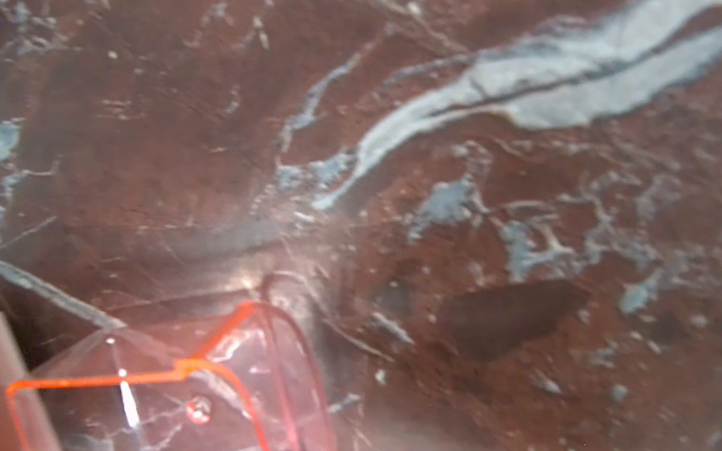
From the look of it, the point at (x=157, y=357) is 133 mm from the camera.
Depth comparison of the point at (x=564, y=189) and the point at (x=74, y=367): the farther is the point at (x=74, y=367).
The camera sees the point at (x=540, y=77) at a depth of 107 mm.
The camera is separated from the point at (x=643, y=388) by 120 mm.
The distance from the point at (x=564, y=189) to the point at (x=157, y=357) is 102 mm.
The camera's distance to the point at (x=321, y=132) comes out to 115 mm.
The distance between the lens and the point at (x=383, y=206) is 117 mm.
